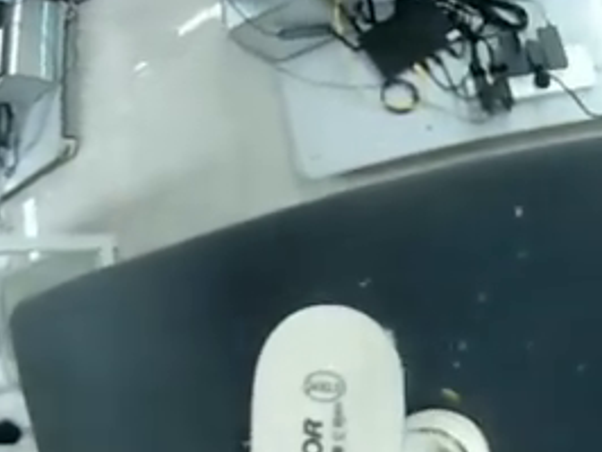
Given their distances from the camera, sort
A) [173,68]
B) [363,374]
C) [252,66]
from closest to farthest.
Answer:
[363,374] → [252,66] → [173,68]

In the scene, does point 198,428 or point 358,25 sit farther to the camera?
point 358,25

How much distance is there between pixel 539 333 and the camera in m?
0.283

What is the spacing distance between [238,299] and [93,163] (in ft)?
4.792

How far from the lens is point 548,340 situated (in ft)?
0.919

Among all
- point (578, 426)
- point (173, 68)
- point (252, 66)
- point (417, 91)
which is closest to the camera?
point (578, 426)

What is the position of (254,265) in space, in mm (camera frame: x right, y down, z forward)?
(-38, 33, 397)

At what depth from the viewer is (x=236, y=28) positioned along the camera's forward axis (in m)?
0.966

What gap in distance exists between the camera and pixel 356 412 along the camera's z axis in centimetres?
17.0

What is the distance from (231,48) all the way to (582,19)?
946 millimetres

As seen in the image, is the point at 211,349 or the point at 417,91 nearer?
the point at 211,349

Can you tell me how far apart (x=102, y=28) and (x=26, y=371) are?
1543 millimetres

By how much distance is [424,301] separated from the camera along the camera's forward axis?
1.064 ft

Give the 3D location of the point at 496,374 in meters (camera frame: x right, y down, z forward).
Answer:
(0.134, 0.095, 0.295)

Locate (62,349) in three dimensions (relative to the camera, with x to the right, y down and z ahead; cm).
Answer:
(-30.4, 14.5, 54.0)

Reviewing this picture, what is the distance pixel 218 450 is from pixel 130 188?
127.4cm

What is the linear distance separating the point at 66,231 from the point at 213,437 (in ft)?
5.127

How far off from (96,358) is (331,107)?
0.801 meters

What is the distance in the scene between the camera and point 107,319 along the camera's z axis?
493mm

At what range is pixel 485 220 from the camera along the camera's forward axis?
0.308m

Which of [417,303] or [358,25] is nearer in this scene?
[417,303]

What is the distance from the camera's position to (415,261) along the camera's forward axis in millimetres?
330

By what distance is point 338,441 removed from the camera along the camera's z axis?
170mm
